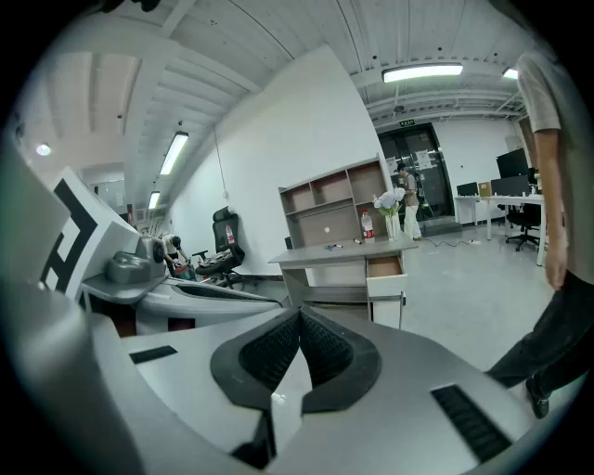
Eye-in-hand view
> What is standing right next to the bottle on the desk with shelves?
A vase of pale flowers
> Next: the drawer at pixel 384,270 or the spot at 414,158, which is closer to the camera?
drawer at pixel 384,270
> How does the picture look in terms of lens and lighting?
It's a strongly curved fisheye view with dark corners, lit by bright ceiling lights.
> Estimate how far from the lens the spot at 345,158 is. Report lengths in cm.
104.6
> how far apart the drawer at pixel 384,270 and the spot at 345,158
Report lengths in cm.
91.5
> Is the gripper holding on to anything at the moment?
No, it looks empty
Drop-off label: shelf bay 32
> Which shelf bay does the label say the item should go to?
Shelf bay 32
